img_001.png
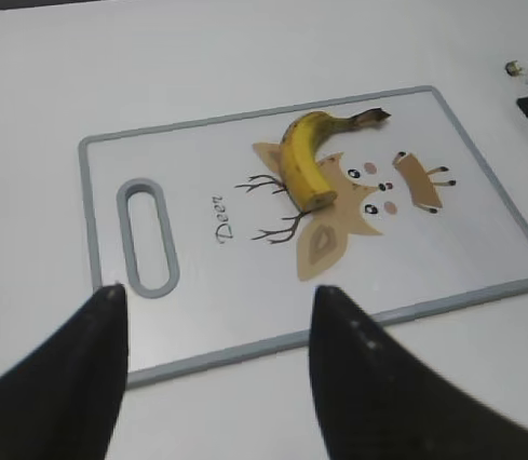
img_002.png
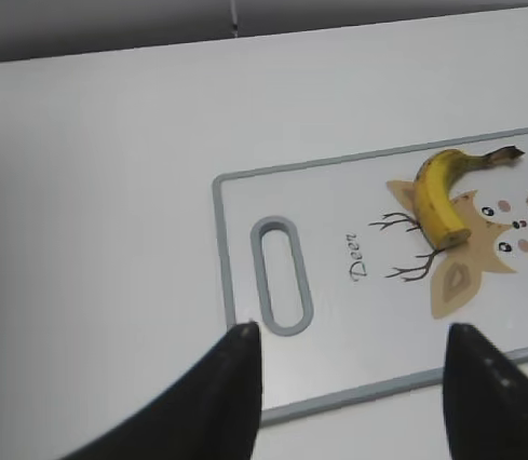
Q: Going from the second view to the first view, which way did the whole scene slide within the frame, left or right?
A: left
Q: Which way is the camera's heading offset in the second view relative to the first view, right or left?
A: left
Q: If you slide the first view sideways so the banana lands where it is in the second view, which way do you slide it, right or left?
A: right
